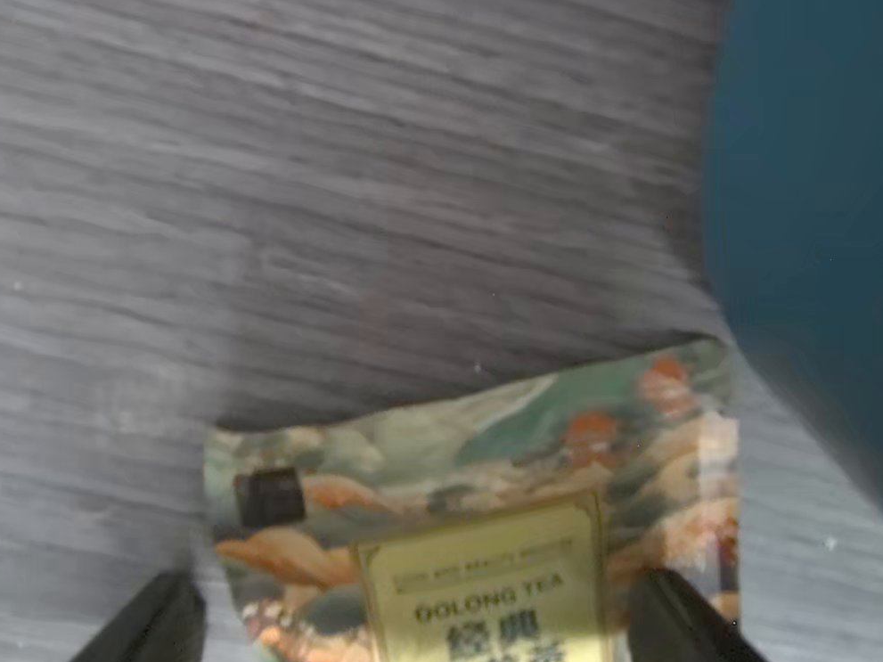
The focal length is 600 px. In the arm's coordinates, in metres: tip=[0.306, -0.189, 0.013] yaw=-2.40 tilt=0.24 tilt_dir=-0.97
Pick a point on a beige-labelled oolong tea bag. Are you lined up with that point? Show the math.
Beige-labelled oolong tea bag: at (495, 617)
Going straight down, the gripper lands at: (398, 611)
Offset right in the image ≈ 0.014 m
Offset up in the image ≈ 0.005 m
Image right, in the arm's axes = (cos(yaw), sin(yaw)) = (cos(-2.40), sin(-2.40)) = (-0.737, -0.675)
Image up, in the arm's axes = (-sin(yaw), cos(yaw)) = (0.675, -0.737)
Move = offset right × image right + offset up × image up = 0.014 × (-0.737, -0.675) + 0.005 × (0.675, -0.737) = (-0.007, -0.013) m
Goal = tip + move = (0.306, -0.189) + (-0.007, -0.013) = (0.299, -0.202) m
Length of the move = √((-0.007)² + (-0.013)²) = 0.015 m
Lined up (within 0.02 m)? 0.015 < 0.02, so yes
